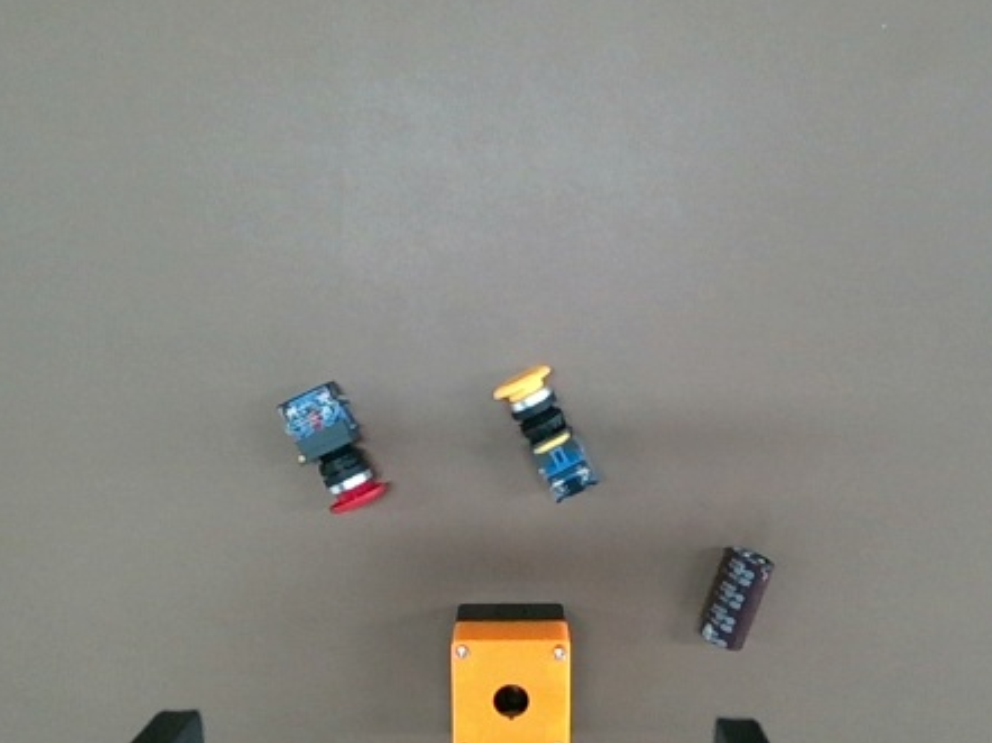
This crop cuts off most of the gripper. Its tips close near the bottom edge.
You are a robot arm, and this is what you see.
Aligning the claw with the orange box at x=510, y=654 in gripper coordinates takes 0.6 cm right and 12.1 cm down.
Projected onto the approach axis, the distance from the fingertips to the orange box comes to 35.0 cm.
